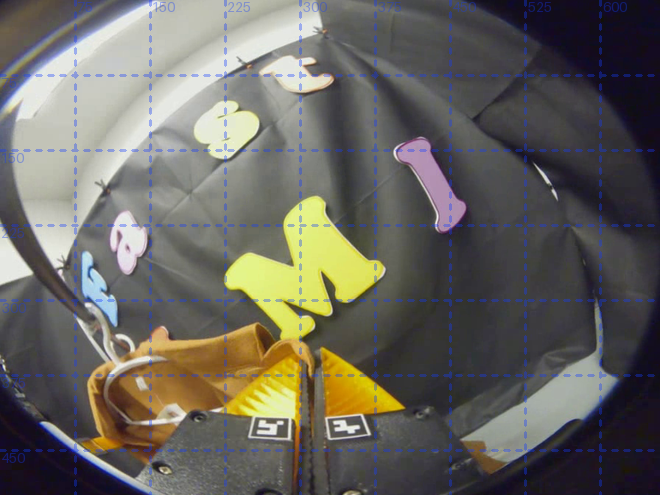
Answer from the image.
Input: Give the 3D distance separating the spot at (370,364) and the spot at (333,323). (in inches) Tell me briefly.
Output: roughly 7.2 inches
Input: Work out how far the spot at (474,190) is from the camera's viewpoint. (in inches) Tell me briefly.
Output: Close to 24.5 inches.
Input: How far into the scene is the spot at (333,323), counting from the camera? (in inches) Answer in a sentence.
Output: Its depth is about 22.3 inches.
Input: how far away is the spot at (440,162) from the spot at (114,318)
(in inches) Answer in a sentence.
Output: They're about 51.7 inches apart.
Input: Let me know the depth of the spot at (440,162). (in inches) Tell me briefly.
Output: 24.6 inches or so.
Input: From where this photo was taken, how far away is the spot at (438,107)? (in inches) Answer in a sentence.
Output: The spot at (438,107) sits about 25.1 inches away.
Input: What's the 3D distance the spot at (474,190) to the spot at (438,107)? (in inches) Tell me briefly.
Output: About 14.6 inches.
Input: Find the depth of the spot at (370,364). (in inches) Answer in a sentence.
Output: I'd estimate 22.6 inches.
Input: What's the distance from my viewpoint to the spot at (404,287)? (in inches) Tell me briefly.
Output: Roughly 22.7 inches.
